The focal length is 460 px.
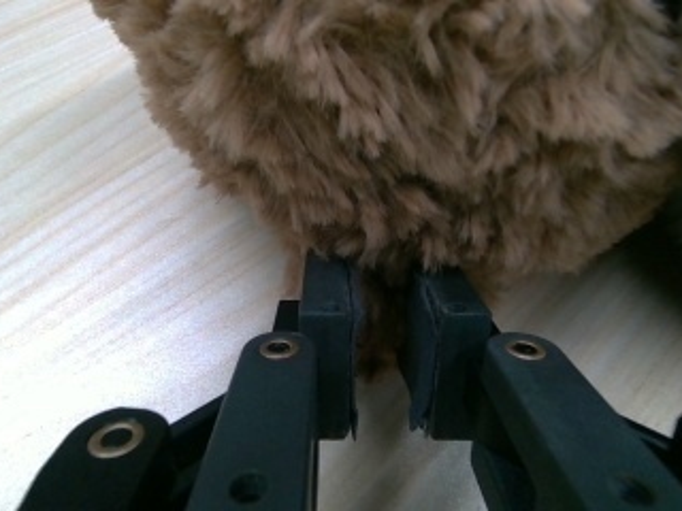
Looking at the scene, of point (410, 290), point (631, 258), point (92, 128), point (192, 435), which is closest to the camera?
point (192, 435)

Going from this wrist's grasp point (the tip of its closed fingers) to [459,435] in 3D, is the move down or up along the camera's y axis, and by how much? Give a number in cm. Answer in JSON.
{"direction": "down", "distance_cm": 2.3}

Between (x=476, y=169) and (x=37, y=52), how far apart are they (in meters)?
0.18

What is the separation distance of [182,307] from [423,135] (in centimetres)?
7.5

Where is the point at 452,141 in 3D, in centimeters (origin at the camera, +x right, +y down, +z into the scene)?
(1.7, -1.7, 7.0)

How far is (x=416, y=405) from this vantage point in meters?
0.08

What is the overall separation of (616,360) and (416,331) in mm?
58

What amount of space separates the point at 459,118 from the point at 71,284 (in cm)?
10.4

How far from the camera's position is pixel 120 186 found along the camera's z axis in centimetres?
13.5

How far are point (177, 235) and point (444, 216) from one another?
7.8 cm

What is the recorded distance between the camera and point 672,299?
0.12m

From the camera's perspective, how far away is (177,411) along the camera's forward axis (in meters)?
0.10

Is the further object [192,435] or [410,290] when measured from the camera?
[410,290]

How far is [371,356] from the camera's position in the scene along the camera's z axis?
95 mm

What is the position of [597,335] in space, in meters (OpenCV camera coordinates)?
(0.061, 0.019, 0.111)

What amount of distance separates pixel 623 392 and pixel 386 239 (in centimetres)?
6.8

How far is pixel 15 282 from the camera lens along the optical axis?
11.9cm

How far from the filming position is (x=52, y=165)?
140 mm

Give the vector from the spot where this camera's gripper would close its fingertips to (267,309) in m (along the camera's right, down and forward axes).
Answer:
(-0.026, 0.006, 0.000)

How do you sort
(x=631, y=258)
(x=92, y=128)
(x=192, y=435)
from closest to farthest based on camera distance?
(x=192, y=435) < (x=631, y=258) < (x=92, y=128)

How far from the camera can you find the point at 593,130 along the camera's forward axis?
0.07m

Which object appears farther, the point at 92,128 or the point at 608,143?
the point at 92,128

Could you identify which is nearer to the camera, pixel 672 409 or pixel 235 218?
pixel 672 409

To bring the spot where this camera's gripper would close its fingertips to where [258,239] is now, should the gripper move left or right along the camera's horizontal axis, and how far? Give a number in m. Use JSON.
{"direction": "left", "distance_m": 0.030}

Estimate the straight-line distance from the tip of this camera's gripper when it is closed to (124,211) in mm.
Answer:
74

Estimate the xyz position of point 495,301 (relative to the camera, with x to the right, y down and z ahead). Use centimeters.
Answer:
(3.3, 1.0, 10.1)

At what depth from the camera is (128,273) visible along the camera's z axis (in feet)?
0.39
